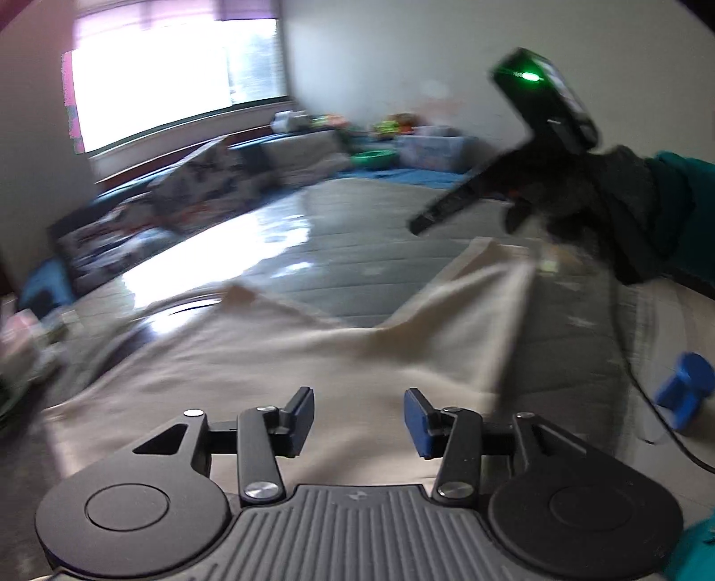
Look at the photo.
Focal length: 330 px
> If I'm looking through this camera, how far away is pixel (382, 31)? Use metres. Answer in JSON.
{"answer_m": 1.90}
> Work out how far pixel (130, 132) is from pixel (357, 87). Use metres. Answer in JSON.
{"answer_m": 1.98}
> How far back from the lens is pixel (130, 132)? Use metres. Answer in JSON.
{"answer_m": 1.96}
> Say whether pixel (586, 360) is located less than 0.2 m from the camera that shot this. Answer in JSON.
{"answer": false}
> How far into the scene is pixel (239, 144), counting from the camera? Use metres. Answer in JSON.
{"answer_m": 2.09}
